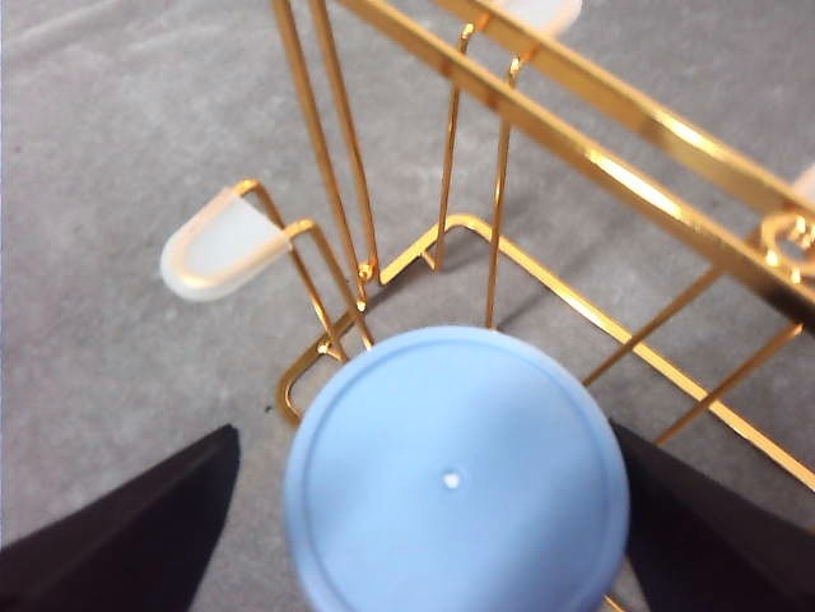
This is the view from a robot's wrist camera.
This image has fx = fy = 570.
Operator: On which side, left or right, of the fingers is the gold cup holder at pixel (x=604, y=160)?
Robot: right
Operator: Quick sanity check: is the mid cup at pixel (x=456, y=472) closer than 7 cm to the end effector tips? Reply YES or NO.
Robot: YES
